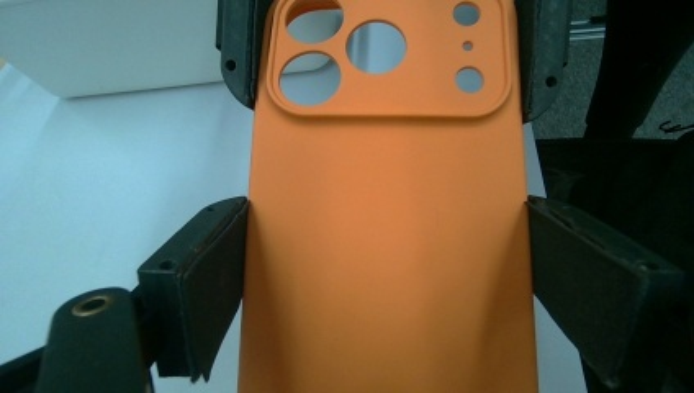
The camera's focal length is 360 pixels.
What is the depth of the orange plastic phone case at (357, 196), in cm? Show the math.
Physical size ≈ 7.2 cm
Edge pixels: (251, 196), (524, 196)
Size in the image = 524 - 251 = 273 px
Depth = focal length · physical size / size in the image = 360 · 7.2 / 273 = 9.5 cm
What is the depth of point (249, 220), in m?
0.093
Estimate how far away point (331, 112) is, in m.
0.101
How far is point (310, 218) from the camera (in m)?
0.101
